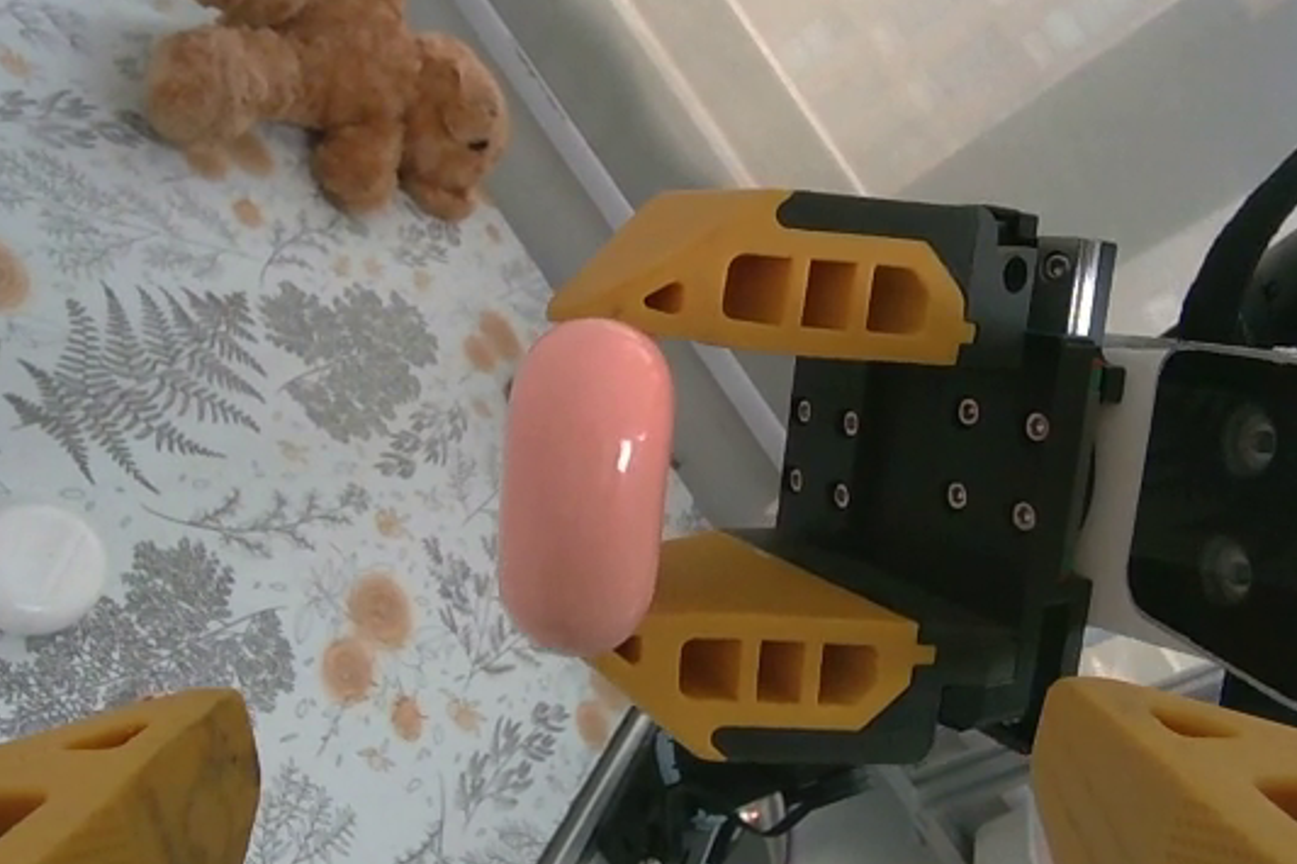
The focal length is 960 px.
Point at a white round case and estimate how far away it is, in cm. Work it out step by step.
Pixel: (30, 570)
Opposite edges: (30, 502), (30, 636)
Apparent span = 636 − 502 = 134 px
Physical span ≈ 4.8 cm
Distance from the camera = focal length × physical span ÷ apparent span = 960 × 4.8 ÷ 134 = 34.4 cm
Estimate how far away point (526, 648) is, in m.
0.557
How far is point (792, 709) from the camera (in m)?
0.158
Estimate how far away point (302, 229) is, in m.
0.600
